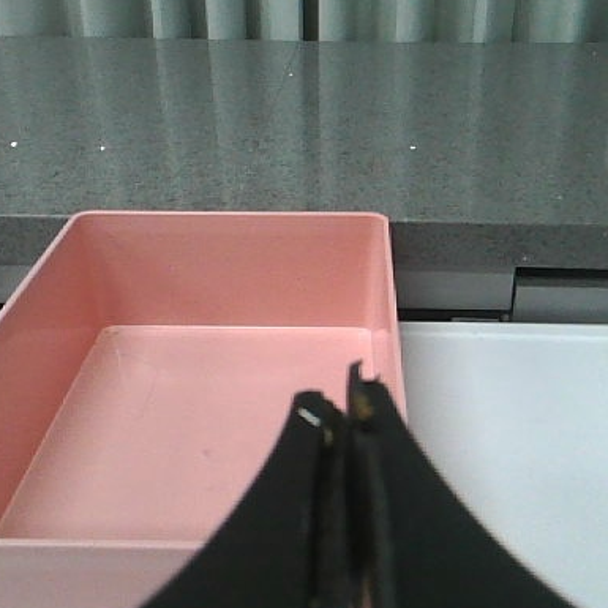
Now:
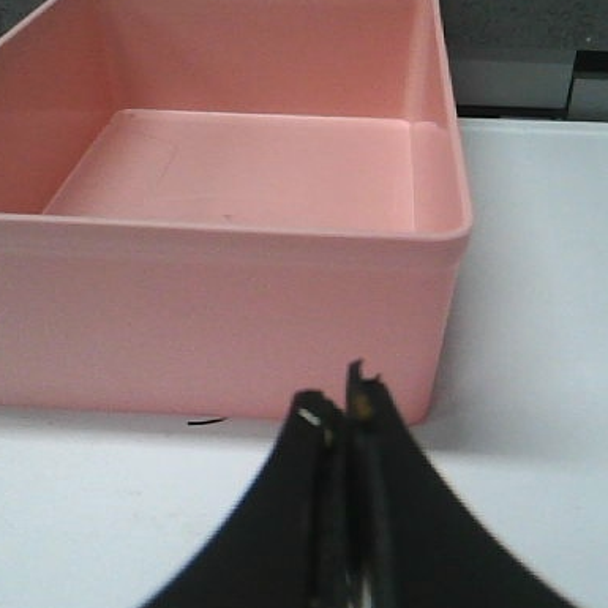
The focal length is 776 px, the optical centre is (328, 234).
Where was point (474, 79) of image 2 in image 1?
[428, 288]
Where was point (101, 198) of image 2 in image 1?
[89, 433]
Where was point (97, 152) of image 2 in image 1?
[84, 378]
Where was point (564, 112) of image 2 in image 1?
[509, 314]
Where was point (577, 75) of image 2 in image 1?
[518, 283]
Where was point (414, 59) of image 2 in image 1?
[372, 280]
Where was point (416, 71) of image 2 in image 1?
[373, 292]
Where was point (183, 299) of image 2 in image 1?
hidden
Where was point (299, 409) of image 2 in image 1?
on the gripper
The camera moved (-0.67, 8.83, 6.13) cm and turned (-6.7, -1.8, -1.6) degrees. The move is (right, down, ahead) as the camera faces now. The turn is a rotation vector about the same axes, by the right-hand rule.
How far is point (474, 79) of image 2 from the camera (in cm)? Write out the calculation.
In image 1: (428, 288)
Lens distortion: small
With the camera's turn undone = (428, 288) rotated by (6.7, 1.8, 1.6) degrees = (452, 200)
Shift in y = 200 − 79 = 121 px
Pixels from centre = 200 − 234 = -34 px
Depth = (focal length × move down − pixels from centre × move ahead) / shift = (776 × 8.83 − (-34) × 6.13) / 121 = (6852.08 − (-208.42)) / 121 = 7060.5 / 121 = 58.4 cm
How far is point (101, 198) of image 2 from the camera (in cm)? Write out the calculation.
In image 1: (89, 433)
Lens distortion: small
With the camera's turn undone = (89, 433) rotated by (6.7, 1.8, 1.6) degrees = (116, 331)
Shift in y = 331 − 198 = 133 px
Pixels from centre = 331 − 234 = 97 px
Depth = (focal length × move down − pixels from centre × move ahead) / shift = (776 × 8.83 − 97 × 6.13) / 133 = (6852.08 − 594.61) / 133 = 6257.47 / 133 = 47.0 cm
